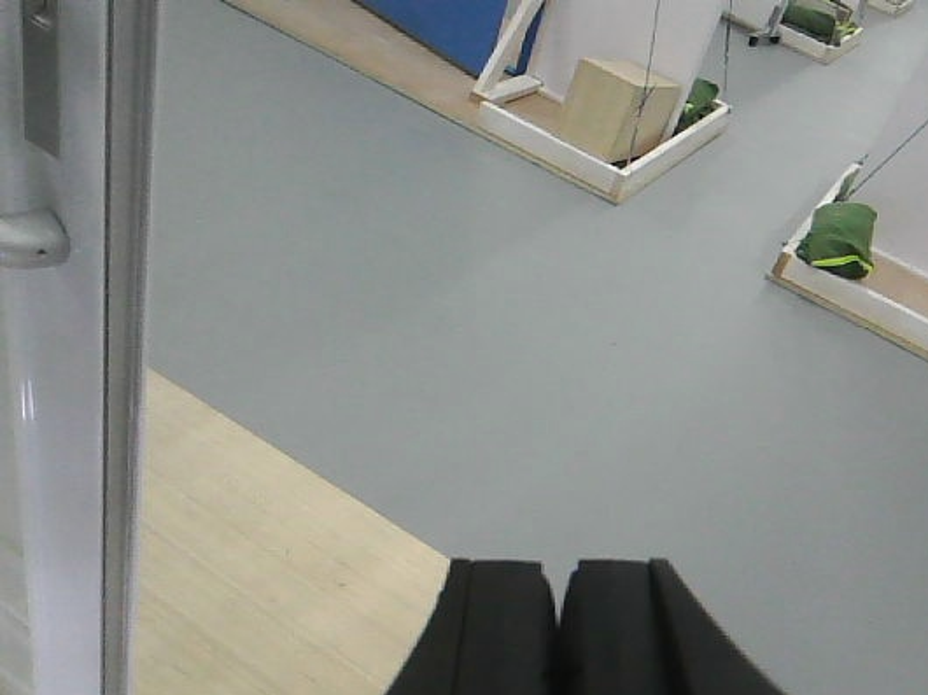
In the photo, the cardboard box at x=617, y=105 appears, relative to the green bag at x=837, y=237, more to the left.
Sliding the green bag at x=837, y=237 over to the cardboard box at x=617, y=105 would move it in the image in this vertical direction: up.
